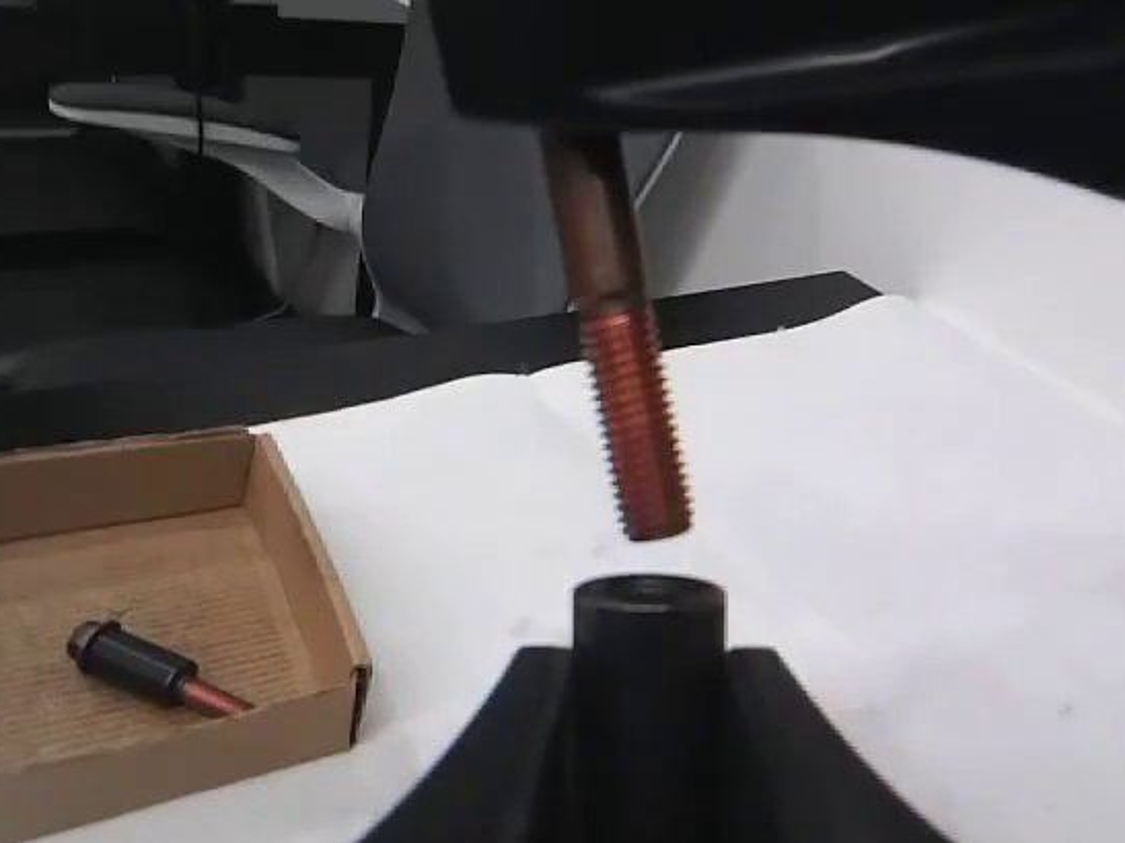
Q: Determine the length of the brown bolt near (585, 163).
A: about 45 mm
Q: Which is more close to camera, the cardboard box or the brown bolt near (585, 163)?
A: the brown bolt
Q: Find the distance between the cardboard box near (184, 539) and the brown bolt near (585, 163).
A: about 388 mm
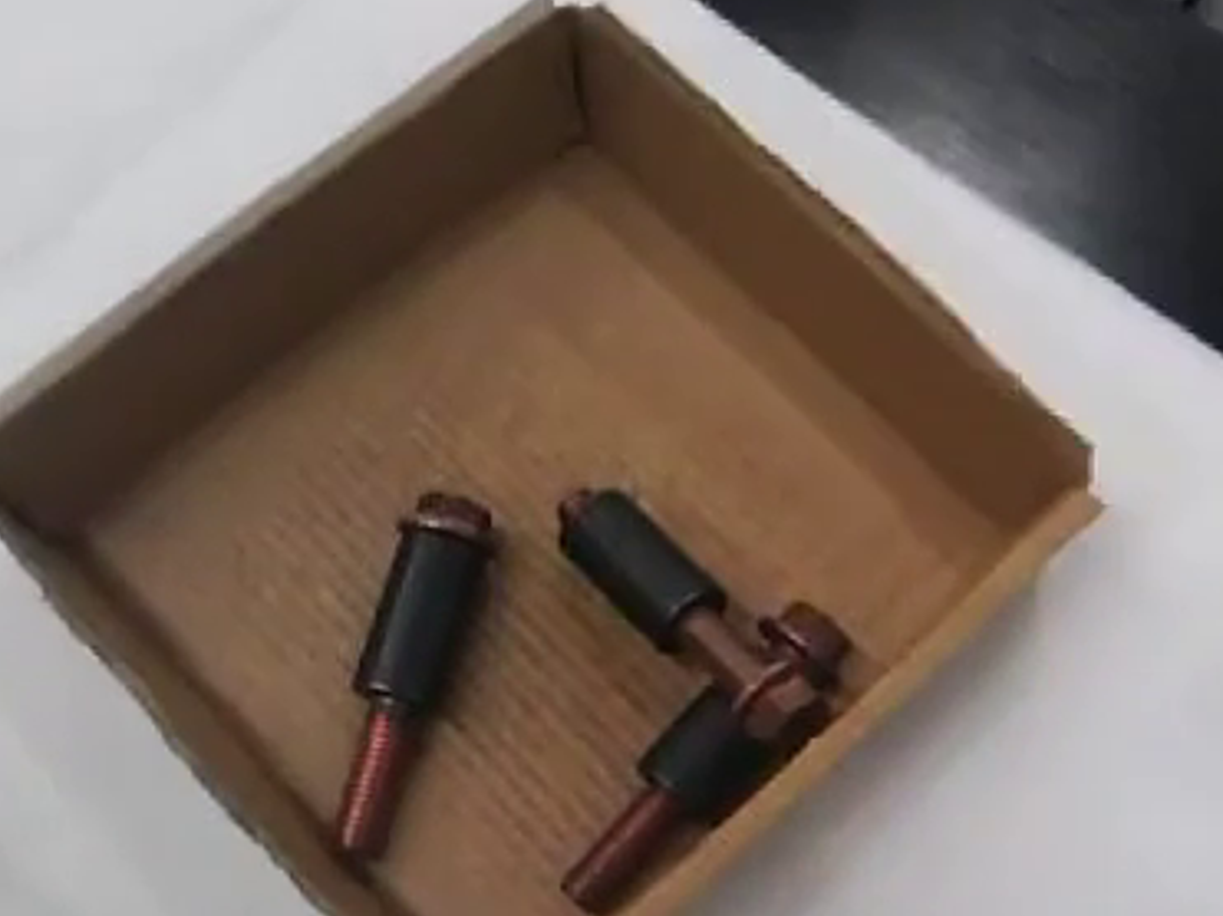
Q: Find the distance between the cardboard box near (548, 281) and the bolt near (446, 538).
A: about 69 mm
